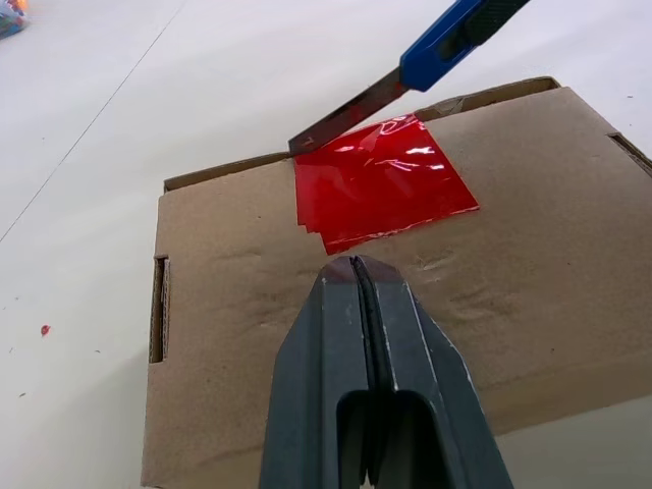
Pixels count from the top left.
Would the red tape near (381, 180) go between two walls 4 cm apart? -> No.
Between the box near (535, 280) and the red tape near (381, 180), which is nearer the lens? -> box
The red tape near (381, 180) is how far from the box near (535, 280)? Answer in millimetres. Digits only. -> 54
